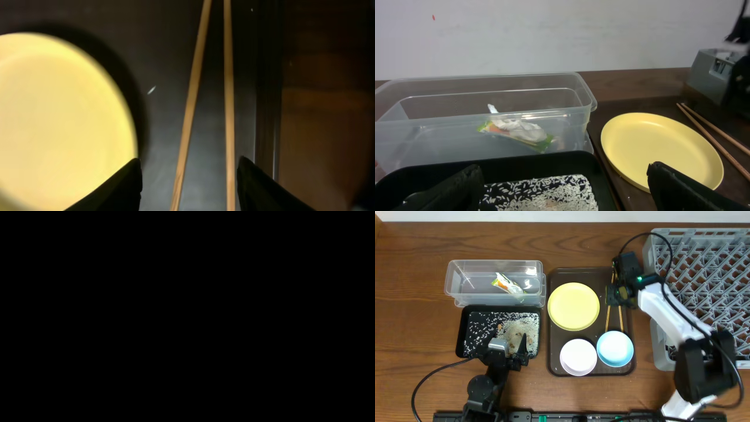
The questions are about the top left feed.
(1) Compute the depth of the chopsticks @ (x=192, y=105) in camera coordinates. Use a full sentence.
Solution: From the lens, the chopsticks @ (x=192, y=105) is about 15.7 centimetres away.
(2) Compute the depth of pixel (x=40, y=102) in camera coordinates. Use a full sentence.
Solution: From the lens, pixel (x=40, y=102) is about 17.1 centimetres away.
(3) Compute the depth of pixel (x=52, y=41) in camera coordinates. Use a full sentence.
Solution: From the lens, pixel (x=52, y=41) is about 14.3 centimetres away.
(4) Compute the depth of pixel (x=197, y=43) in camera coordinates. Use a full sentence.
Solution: From the lens, pixel (x=197, y=43) is about 15.2 centimetres away.
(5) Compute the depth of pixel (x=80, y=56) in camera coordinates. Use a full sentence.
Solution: From the lens, pixel (x=80, y=56) is about 14.3 centimetres away.
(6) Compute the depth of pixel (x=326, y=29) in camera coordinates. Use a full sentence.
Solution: From the lens, pixel (x=326, y=29) is about 14.5 centimetres away.
